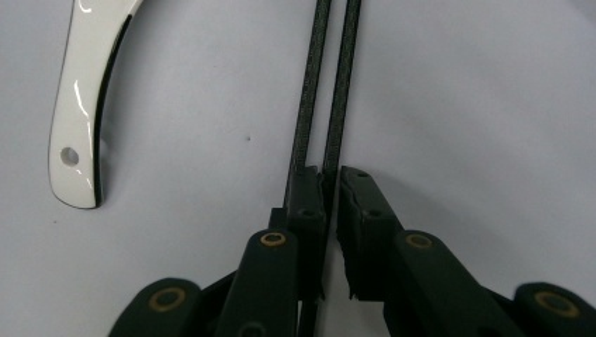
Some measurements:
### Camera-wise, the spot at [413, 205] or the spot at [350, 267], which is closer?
The spot at [350, 267]

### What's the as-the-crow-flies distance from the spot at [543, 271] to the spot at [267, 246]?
About 10.1 cm

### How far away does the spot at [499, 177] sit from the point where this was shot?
About 10.3 cm

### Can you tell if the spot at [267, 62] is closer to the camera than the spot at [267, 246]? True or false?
False

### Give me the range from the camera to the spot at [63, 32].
About 10.4 cm

